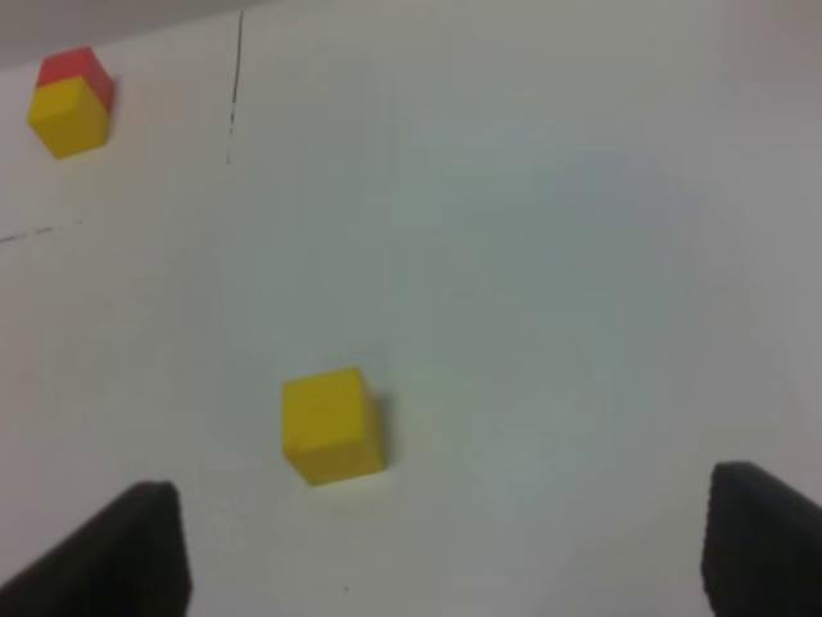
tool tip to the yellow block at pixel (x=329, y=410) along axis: 237 millimetres.
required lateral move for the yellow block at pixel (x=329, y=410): Left.
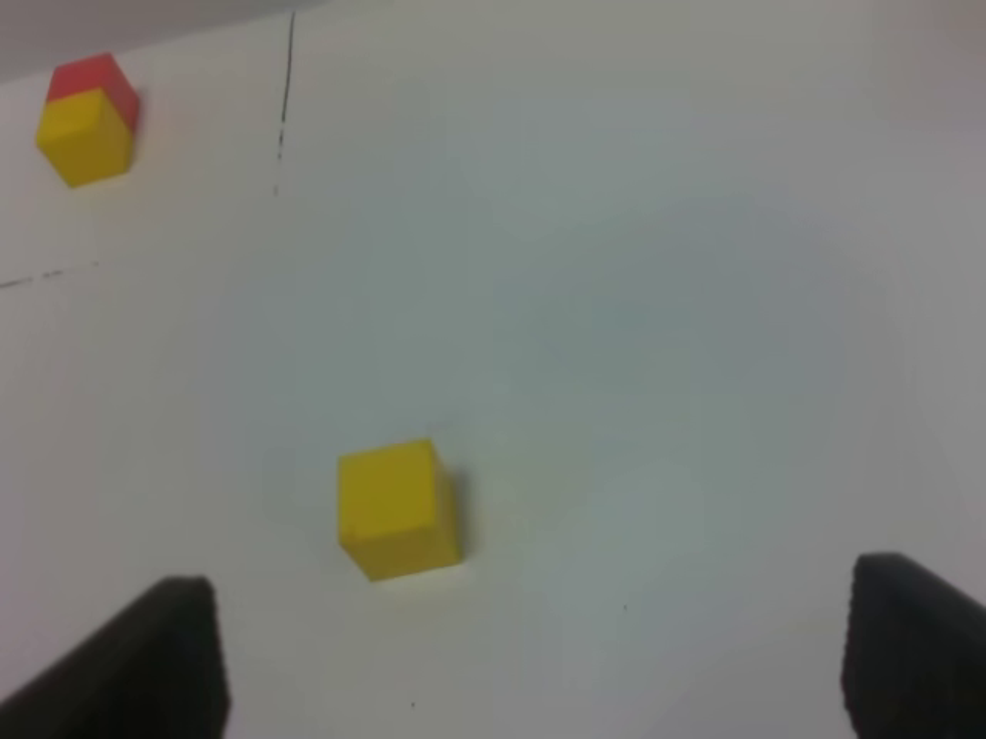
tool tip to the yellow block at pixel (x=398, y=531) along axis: 222 millimetres.
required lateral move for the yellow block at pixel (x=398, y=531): Left.
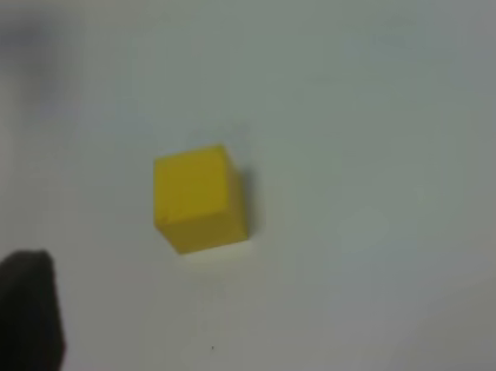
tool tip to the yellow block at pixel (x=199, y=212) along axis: 223 millimetres.
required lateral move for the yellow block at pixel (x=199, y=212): Left.
